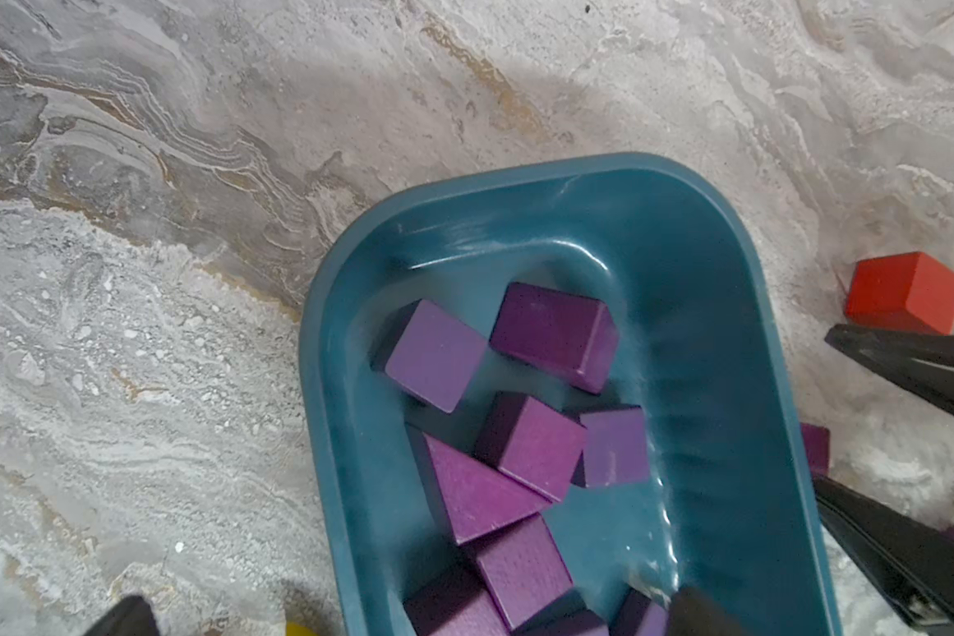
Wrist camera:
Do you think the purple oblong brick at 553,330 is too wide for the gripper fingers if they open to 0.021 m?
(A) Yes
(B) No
(A)
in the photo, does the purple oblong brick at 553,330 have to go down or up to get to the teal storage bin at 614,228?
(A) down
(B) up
(B)
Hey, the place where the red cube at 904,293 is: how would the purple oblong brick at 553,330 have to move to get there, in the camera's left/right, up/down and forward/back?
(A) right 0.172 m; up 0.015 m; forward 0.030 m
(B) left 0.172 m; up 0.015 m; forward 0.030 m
(A)
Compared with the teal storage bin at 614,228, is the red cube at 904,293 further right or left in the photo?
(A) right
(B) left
(A)
